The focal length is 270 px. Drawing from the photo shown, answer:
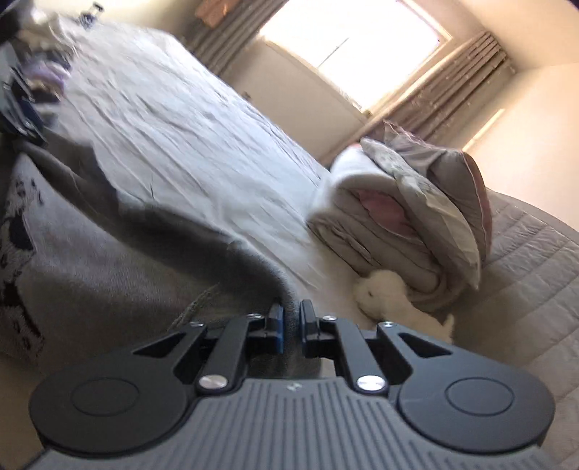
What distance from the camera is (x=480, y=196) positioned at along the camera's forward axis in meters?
0.634

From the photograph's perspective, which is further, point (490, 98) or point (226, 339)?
point (490, 98)

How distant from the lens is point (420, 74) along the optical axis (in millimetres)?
1874

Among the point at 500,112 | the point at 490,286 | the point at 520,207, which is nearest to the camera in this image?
the point at 490,286

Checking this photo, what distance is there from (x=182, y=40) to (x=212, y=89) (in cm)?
164.4

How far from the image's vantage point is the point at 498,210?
3.077 feet

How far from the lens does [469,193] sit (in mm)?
634

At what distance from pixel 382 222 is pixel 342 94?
1.964m

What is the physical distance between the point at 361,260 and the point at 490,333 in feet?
1.412

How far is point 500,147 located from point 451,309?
1.320 metres

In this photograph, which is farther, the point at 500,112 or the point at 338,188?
the point at 500,112

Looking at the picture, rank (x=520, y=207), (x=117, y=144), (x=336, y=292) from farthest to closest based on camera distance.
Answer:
(x=520, y=207) > (x=336, y=292) > (x=117, y=144)

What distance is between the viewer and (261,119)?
129.4 centimetres

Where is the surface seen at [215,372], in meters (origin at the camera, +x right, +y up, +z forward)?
(-0.020, -0.034, 0.061)

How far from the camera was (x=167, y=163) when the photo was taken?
451 mm

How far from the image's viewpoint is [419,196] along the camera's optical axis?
1.803ft

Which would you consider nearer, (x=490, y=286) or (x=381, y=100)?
(x=490, y=286)

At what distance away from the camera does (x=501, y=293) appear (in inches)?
24.56

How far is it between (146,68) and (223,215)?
29.09 inches

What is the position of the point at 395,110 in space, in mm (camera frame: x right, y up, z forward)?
(874, 1107, 1980)

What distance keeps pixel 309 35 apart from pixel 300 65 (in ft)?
1.160

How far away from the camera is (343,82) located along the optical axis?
215.8 centimetres

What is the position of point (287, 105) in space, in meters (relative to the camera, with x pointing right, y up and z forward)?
(-0.044, 1.234, 2.240)
